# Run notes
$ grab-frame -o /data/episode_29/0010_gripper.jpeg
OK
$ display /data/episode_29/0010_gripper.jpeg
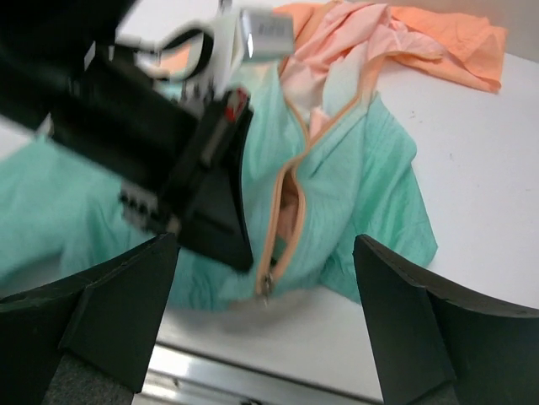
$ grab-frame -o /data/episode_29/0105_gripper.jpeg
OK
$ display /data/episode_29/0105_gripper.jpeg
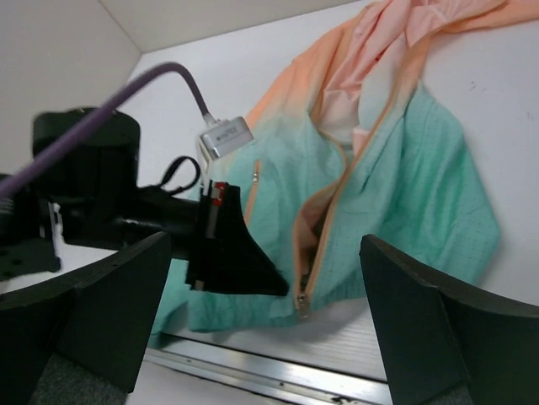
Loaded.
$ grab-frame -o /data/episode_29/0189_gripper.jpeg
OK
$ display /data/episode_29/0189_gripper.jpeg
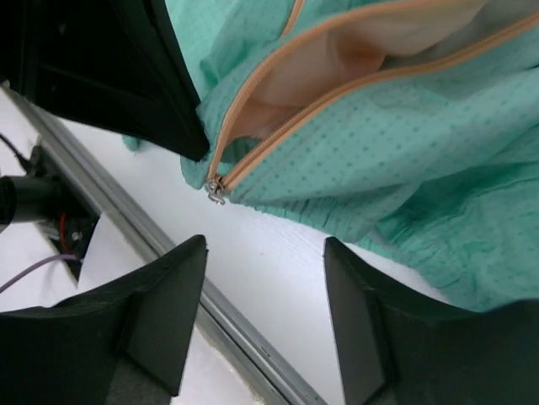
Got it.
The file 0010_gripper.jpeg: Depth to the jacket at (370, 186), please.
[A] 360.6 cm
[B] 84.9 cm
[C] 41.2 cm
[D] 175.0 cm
[C] 41.2 cm
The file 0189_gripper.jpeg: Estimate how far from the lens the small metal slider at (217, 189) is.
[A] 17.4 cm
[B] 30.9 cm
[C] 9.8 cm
[A] 17.4 cm
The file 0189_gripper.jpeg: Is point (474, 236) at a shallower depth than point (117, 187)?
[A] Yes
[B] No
[A] Yes
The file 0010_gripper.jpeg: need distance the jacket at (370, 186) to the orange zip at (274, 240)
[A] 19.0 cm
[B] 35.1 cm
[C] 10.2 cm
[A] 19.0 cm
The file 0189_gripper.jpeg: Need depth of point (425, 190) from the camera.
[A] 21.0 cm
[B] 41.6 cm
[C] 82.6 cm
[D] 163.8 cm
[A] 21.0 cm
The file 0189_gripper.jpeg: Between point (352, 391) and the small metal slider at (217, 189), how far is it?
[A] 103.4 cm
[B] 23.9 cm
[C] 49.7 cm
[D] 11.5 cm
[D] 11.5 cm
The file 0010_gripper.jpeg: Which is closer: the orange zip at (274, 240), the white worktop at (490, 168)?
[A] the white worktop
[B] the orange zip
[B] the orange zip
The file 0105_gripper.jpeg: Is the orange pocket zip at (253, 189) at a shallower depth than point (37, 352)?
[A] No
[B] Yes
[A] No
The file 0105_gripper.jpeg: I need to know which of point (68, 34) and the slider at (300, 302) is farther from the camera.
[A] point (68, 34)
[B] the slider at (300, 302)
[A] point (68, 34)
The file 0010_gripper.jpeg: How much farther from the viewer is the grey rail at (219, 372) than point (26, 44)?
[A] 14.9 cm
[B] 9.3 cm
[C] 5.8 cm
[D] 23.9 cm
[A] 14.9 cm
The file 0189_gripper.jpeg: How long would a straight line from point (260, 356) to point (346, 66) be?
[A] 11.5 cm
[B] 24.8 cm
[B] 24.8 cm
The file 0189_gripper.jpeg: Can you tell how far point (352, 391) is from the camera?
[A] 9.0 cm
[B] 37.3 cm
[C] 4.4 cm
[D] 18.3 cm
[A] 9.0 cm
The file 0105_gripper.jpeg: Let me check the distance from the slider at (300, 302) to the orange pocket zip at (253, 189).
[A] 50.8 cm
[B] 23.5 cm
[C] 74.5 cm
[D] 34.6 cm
[B] 23.5 cm
